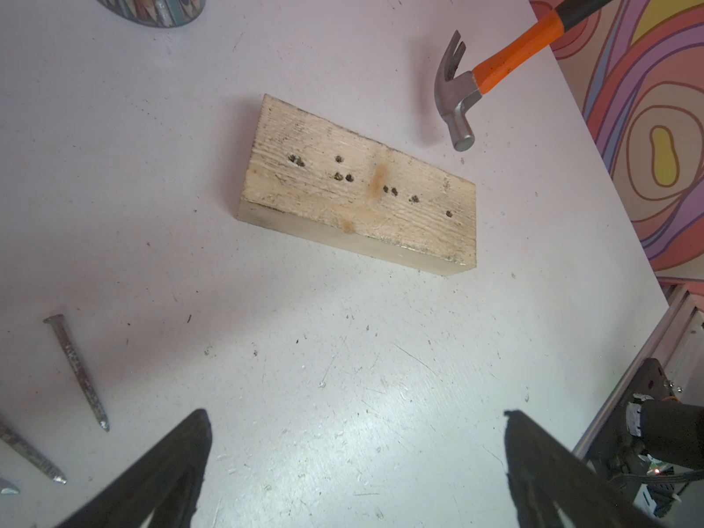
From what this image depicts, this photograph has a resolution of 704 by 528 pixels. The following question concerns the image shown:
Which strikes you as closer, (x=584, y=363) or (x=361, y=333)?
(x=361, y=333)

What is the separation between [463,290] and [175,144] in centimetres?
27.9

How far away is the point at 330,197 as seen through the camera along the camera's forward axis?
0.214 meters

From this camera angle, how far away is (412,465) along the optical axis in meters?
0.241

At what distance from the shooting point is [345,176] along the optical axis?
22.2cm

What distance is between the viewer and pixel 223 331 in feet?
0.668

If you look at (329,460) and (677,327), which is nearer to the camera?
(329,460)

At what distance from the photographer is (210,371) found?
19.6 cm

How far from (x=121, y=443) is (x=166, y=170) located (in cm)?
16.3

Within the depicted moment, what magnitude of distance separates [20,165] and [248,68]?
0.549 ft

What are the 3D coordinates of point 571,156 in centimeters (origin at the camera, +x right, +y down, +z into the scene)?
(33.3, -15.3, 44.4)

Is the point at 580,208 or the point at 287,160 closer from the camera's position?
the point at 287,160

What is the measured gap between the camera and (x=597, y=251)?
421mm

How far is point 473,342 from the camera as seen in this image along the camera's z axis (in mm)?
292

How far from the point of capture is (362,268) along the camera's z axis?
0.258 metres

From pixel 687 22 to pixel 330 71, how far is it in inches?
21.18

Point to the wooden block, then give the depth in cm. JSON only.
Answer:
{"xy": [359, 192], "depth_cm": 22.5}

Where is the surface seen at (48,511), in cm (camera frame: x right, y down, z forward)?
(-15.7, 11.9, 15.4)
